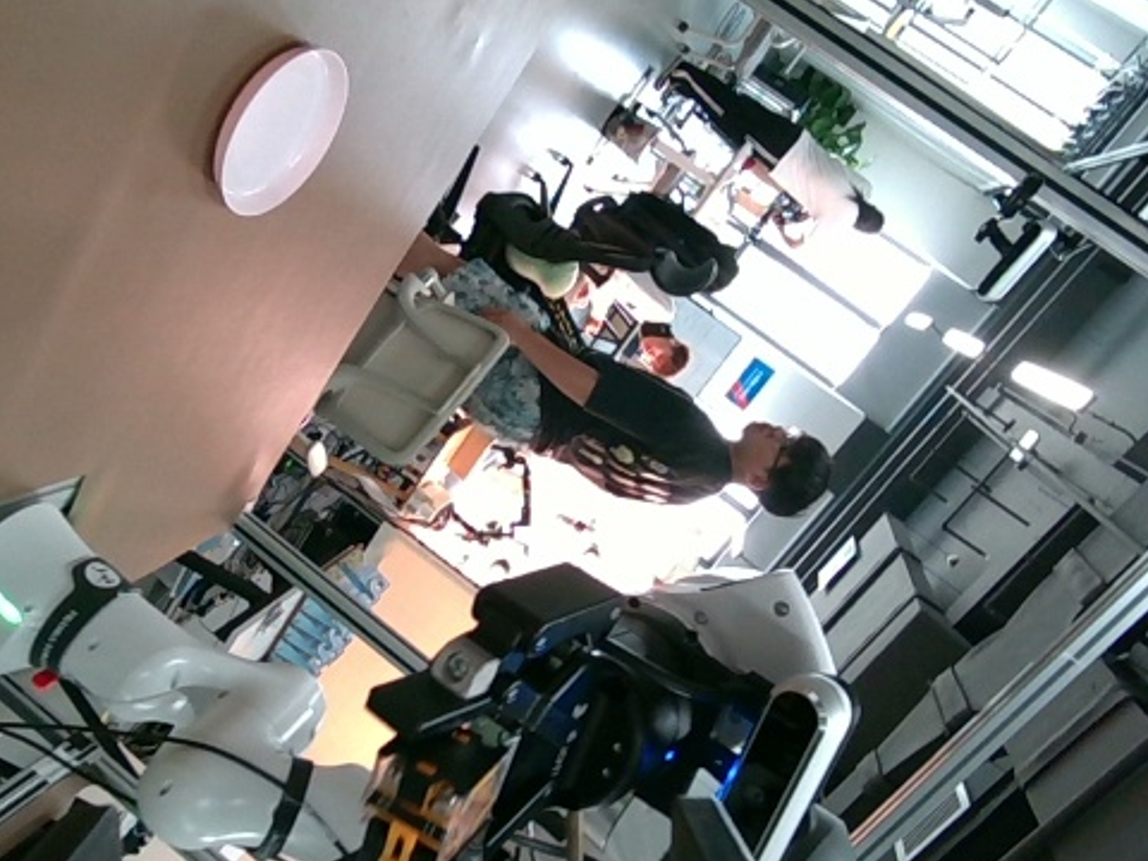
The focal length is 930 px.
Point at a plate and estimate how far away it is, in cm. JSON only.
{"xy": [288, 113], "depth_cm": 92.8}
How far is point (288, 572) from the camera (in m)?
1.68
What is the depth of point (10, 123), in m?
0.64
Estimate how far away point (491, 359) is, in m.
2.33
